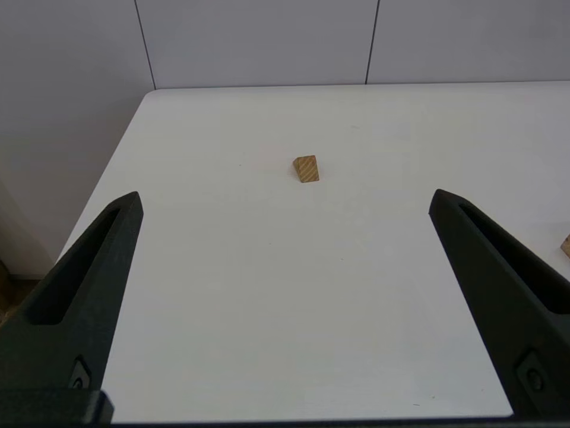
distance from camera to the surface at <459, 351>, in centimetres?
34.1 centimetres from the camera.

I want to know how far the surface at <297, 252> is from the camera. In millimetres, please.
It's about 422 millimetres away.

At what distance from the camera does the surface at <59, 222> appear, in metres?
Close to 0.990 metres.

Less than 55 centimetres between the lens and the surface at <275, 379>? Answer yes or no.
Yes

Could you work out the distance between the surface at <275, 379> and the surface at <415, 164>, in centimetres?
Estimated: 36.0 centimetres.

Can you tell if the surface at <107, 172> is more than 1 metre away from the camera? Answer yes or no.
No

